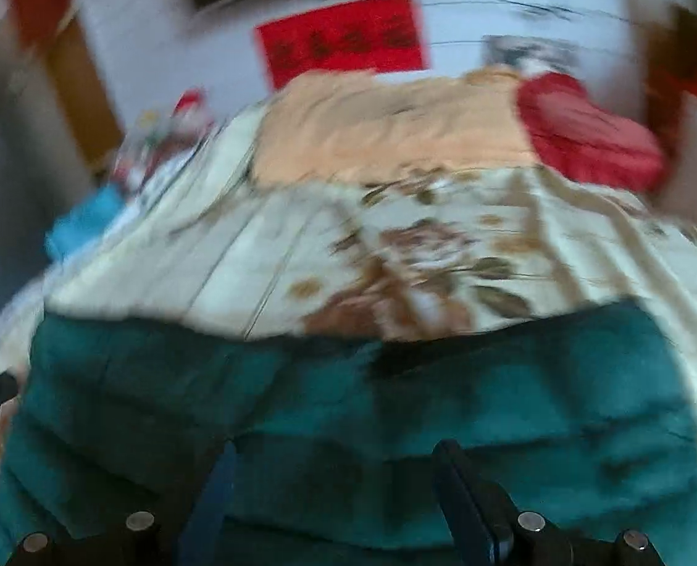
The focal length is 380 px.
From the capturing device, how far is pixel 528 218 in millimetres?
466

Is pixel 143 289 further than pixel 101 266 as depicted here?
No

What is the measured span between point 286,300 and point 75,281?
477 millimetres

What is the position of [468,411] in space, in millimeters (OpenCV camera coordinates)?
(60, 61, 172)

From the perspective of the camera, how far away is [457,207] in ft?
1.72

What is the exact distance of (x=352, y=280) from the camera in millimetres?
418

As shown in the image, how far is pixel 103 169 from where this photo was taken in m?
1.07

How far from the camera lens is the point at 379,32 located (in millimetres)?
915

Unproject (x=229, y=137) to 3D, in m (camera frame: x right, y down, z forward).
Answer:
(-0.301, -0.392, 0.915)

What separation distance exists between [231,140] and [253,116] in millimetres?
110

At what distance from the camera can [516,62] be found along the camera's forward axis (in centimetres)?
83.9

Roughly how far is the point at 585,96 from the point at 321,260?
90.0 centimetres

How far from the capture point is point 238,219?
0.65m

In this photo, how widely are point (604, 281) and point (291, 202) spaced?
0.53 m

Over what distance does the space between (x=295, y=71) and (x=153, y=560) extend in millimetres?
1213

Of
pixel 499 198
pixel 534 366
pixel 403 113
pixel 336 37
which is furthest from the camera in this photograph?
pixel 336 37

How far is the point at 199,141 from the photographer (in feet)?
3.28

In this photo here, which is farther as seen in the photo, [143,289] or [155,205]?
[155,205]

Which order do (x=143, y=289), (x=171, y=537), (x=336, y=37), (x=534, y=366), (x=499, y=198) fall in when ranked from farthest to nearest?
(x=336, y=37) > (x=499, y=198) > (x=143, y=289) > (x=534, y=366) > (x=171, y=537)

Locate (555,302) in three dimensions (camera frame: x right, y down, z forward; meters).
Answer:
(0.201, 0.011, 0.330)

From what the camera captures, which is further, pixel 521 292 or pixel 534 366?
pixel 521 292

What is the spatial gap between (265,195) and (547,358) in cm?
71.4

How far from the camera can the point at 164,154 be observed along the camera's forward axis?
0.99 metres
